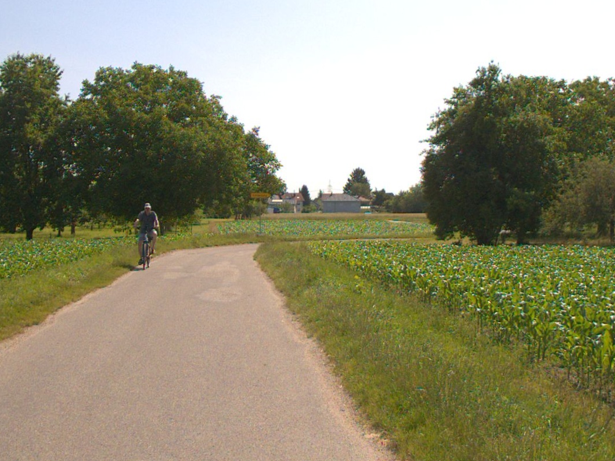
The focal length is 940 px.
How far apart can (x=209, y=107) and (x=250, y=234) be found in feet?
47.3

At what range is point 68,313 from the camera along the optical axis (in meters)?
15.0

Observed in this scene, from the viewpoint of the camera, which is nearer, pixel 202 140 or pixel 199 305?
pixel 199 305

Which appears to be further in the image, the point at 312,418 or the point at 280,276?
the point at 280,276

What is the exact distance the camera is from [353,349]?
10.0 metres

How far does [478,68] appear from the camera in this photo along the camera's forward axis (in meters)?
54.3

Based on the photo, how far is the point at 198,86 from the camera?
2745 inches

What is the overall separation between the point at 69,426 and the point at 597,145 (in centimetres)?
5560

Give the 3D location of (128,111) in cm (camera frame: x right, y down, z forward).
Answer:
(-1247, -787, 6441)

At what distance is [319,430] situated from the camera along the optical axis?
6.75 metres

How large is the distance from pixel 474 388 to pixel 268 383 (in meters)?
2.33

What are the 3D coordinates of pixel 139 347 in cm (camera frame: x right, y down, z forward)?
(-194, 128, 1074)

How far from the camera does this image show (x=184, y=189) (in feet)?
212

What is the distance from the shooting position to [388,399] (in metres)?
7.30

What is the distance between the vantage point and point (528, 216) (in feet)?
178

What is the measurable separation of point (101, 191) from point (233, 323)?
5345 centimetres

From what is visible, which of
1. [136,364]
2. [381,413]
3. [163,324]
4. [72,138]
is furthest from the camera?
[72,138]

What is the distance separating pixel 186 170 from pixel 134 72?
39.4 feet

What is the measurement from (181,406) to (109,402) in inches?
25.0

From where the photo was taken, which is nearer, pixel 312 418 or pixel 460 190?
pixel 312 418

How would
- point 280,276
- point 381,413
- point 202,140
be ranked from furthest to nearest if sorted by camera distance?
point 202,140 > point 280,276 > point 381,413

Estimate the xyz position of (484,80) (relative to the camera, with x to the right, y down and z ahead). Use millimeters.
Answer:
(10106, -8180, 54203)

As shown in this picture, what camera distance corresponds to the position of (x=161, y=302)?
54.0 ft
